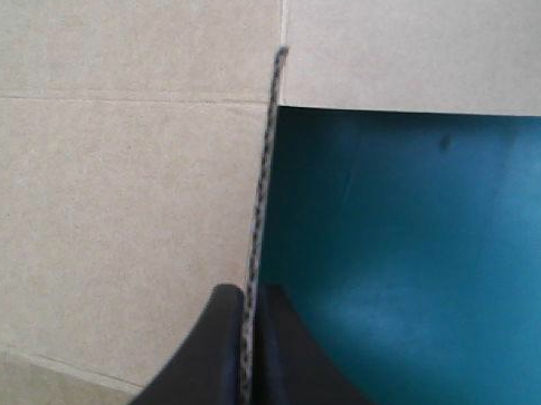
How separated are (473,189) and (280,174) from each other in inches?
2.95

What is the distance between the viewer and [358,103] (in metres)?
0.219

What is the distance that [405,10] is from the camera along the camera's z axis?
21.2 centimetres

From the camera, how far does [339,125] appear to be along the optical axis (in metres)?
0.224

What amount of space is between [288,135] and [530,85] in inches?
3.55

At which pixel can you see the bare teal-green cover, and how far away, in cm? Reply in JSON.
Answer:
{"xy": [423, 273], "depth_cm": 21.9}

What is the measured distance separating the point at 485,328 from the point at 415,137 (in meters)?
0.076

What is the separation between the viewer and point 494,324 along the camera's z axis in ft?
0.697

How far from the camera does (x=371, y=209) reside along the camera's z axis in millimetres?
223

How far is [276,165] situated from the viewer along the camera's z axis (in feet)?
0.765

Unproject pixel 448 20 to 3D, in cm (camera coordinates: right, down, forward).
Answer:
(6.6, -6.8, 20.8)

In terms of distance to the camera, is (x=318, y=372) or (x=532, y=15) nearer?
(x=318, y=372)

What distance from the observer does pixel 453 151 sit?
21.2 centimetres

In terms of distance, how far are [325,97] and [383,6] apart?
4.1cm

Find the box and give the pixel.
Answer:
(55, 161)

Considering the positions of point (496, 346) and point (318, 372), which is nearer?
point (318, 372)

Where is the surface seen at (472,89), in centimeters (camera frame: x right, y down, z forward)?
(7.4, -4.2, 20.7)

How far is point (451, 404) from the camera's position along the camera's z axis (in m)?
0.220
